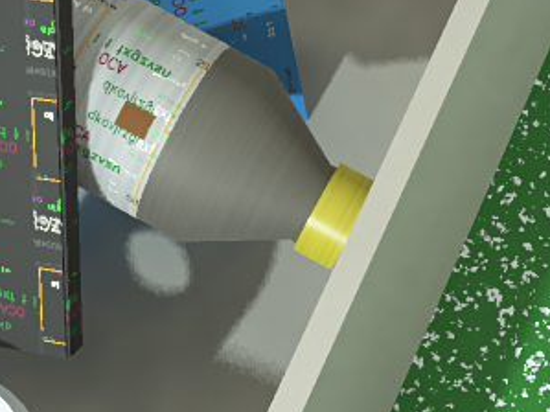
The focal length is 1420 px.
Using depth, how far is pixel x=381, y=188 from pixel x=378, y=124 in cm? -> 19.1
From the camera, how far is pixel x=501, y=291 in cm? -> 51.5
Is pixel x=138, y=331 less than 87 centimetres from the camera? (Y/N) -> Y
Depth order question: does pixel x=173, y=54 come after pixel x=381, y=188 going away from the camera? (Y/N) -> Y
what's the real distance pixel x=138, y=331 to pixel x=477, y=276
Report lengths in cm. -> 12.6
